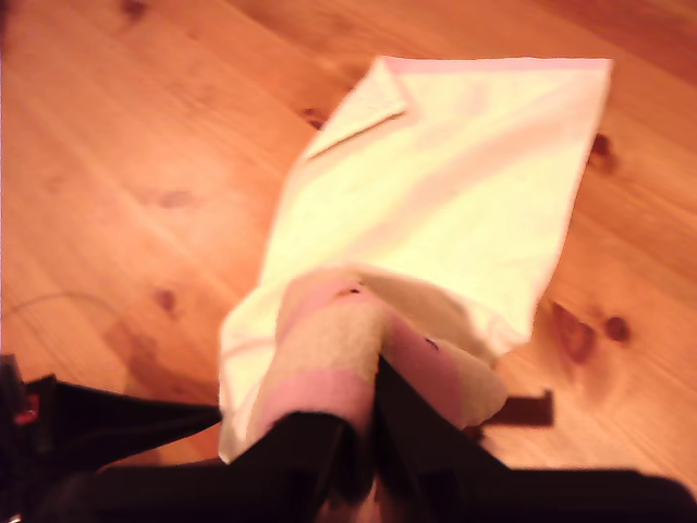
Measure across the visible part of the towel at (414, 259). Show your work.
Physical span ≈ 19.9 cm
Edges: (278, 209), (535, 304)
Apparent span = √((535 − 278)² + (304 − 209)²) = 274 px
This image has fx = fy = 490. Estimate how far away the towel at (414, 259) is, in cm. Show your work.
Depth = focal length × physical span ÷ apparent span = 490 × 19.9 ÷ 274 = 35.6 cm
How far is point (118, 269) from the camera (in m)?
0.396
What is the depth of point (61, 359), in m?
0.382
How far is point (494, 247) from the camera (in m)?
0.341
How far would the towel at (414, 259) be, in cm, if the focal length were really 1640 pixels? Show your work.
Depth = focal length × physical span ÷ apparent span = 1640 × 19.9 ÷ 274 = 119.1 cm
